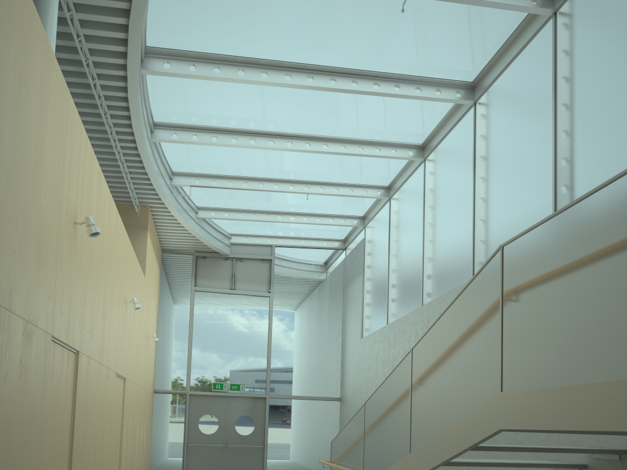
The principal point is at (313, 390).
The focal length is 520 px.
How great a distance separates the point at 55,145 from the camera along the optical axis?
4031 mm

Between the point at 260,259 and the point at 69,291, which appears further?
the point at 260,259

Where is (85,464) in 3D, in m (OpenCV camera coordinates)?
(-2.45, 0.79, 5.58)

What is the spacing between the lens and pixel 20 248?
11.2 ft

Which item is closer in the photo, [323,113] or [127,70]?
[127,70]

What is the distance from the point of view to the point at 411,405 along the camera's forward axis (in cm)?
497

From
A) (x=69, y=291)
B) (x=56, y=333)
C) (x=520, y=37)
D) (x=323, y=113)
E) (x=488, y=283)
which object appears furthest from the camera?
(x=323, y=113)

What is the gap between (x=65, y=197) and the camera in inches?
172

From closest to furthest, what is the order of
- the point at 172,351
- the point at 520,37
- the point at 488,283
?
the point at 488,283 < the point at 520,37 < the point at 172,351

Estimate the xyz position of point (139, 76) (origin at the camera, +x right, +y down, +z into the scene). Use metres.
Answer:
(-2.11, -3.83, 6.34)

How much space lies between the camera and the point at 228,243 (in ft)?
43.4

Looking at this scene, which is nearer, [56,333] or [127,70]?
[56,333]

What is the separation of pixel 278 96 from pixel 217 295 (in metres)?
6.36

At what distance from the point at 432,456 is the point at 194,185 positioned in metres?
7.70

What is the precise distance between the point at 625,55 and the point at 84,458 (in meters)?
6.45

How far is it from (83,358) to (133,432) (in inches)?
169

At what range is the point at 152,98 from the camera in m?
7.35

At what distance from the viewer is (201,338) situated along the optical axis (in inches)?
513

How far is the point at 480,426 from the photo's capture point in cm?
367

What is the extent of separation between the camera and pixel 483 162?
698 cm

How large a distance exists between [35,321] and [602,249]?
366 cm

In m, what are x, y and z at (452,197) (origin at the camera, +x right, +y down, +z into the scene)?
(2.09, -2.92, 7.85)

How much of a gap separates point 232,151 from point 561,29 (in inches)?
209
